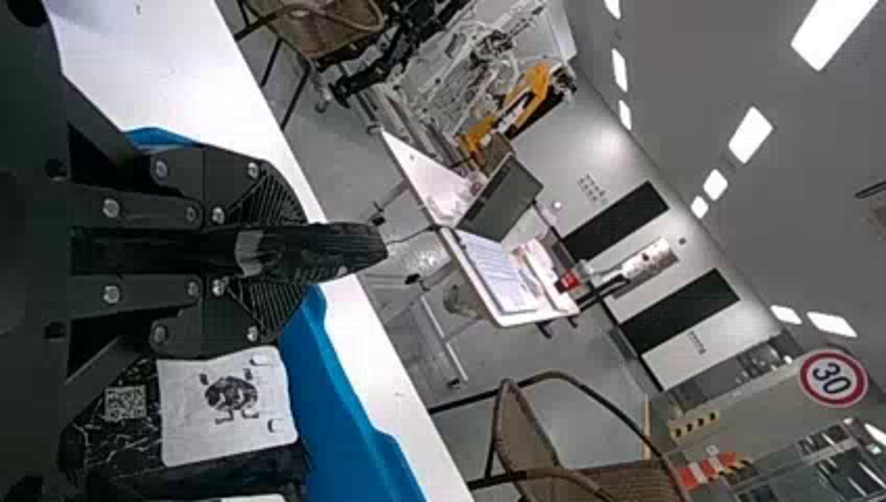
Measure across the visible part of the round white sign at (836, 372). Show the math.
Actual span ≈ 44.5 cm
Edges: (821, 403), (846, 354)
Span in the image = √((846 − 821)² + (403 − 354)²) = 55 px
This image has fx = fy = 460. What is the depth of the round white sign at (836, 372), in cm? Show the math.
Distance = focal length × actual span / span in the image = 460 × 44.5 / 55 = 372.2 cm
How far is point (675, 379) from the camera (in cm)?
847.1
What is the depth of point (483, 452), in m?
2.09
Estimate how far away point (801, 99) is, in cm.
341.2
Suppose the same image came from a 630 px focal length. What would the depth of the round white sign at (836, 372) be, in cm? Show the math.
Distance = focal length × actual span / span in the image = 630 × 44.5 / 55 = 509.7 cm
